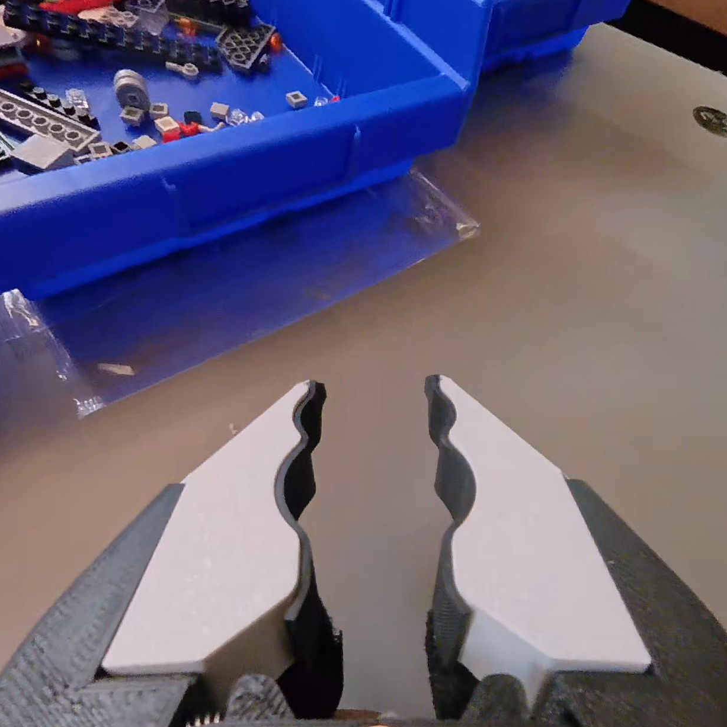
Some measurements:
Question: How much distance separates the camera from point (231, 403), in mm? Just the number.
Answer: 183

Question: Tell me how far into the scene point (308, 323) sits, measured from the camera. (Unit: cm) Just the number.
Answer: 21.1

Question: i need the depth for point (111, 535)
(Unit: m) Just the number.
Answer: 0.149

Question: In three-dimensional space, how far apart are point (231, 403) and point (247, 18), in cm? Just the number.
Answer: 24.7

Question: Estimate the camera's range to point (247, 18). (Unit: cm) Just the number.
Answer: 31.2

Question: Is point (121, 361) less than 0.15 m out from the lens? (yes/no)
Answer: no

